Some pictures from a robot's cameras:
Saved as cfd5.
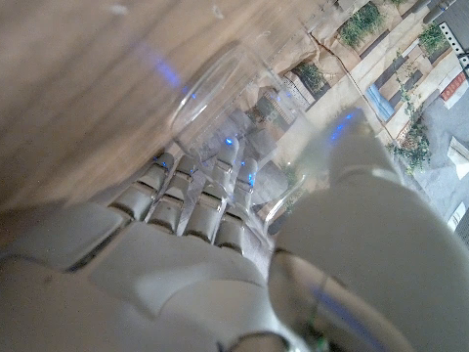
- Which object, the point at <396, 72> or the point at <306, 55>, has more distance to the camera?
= point at <396, 72>
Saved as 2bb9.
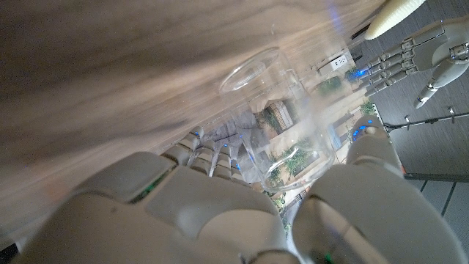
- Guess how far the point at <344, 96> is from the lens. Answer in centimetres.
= 100.4
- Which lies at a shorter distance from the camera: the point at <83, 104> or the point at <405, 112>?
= point at <83, 104>
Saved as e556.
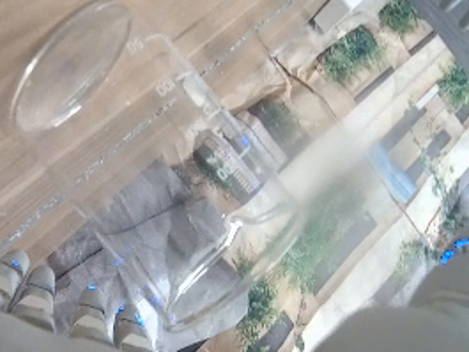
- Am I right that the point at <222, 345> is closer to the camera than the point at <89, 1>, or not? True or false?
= False.
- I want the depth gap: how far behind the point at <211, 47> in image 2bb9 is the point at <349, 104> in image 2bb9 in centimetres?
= 93.5
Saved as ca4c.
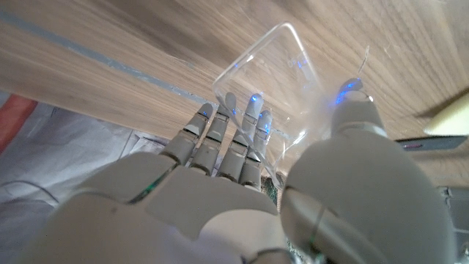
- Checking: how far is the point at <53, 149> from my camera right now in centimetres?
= 35.4
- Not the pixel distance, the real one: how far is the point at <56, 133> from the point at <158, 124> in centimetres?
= 21.4
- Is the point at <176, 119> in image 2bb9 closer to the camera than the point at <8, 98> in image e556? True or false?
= False.
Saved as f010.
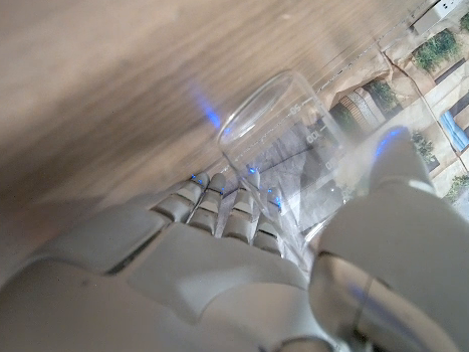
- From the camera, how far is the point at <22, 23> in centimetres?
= 3.1
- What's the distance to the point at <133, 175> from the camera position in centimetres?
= 9.7
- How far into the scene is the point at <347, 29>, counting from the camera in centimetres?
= 14.8
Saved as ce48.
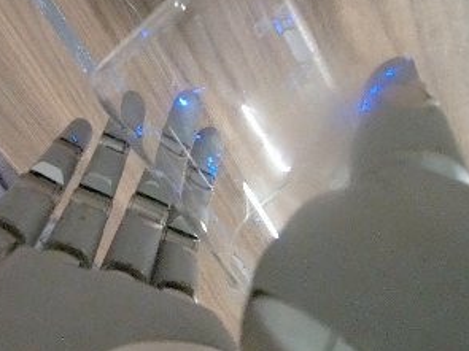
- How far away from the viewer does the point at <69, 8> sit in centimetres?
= 23.2
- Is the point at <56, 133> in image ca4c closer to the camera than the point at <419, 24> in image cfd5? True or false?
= True.
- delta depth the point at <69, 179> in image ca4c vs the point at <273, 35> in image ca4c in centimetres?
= 19.3
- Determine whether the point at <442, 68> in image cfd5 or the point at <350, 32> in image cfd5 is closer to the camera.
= point at <350, 32> in image cfd5
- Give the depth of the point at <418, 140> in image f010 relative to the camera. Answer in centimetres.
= 65.2
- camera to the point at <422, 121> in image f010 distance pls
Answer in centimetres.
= 67.0
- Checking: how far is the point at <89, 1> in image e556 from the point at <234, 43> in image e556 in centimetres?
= 30.2
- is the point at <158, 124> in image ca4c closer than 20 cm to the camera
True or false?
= False.
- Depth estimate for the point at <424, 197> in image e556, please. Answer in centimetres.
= 99.0
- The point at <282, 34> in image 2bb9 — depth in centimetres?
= 11.2
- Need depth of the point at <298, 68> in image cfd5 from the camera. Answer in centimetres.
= 75.1
